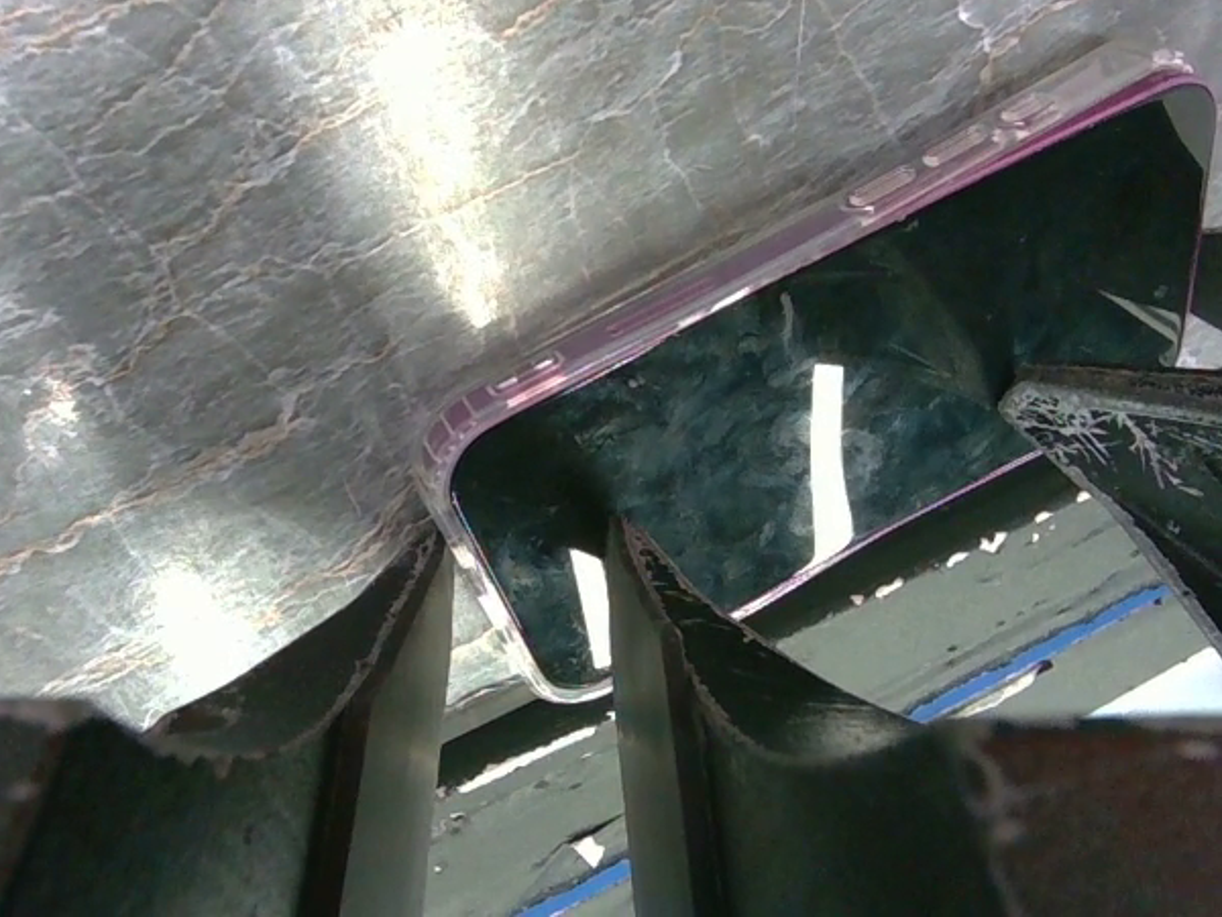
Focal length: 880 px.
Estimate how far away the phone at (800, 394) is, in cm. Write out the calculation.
Real size ≈ 14.9 cm
Opposite edges: (474, 575), (1207, 170)
Apparent size = √((1207 - 474)² + (575 - 170)²) = 837 px
Depth = focal length · real size / apparent size = 880 · 14.9 / 837 = 15.7 cm
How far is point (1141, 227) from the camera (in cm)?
15.9
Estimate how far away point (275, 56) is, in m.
0.10
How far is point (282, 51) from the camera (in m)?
0.10
